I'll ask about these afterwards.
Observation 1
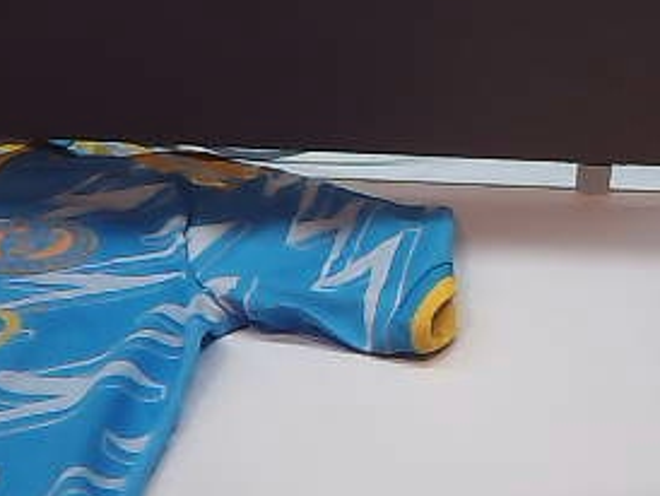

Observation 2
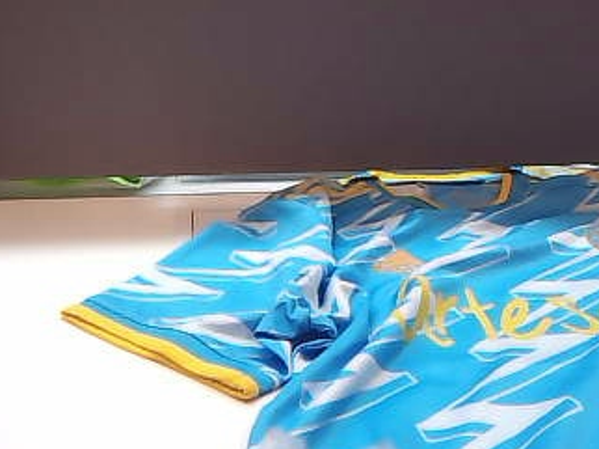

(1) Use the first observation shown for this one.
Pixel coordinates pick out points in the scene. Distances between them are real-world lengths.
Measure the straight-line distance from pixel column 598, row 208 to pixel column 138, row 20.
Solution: Roughly 12.6 inches
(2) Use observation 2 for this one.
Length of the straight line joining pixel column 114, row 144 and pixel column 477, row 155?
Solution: Roughly 13.5 inches
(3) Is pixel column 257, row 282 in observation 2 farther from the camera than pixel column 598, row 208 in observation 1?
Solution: No
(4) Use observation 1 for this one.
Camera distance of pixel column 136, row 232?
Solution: Roughly 26.8 inches
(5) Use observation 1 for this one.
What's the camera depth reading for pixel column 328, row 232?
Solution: Roughly 26.4 inches
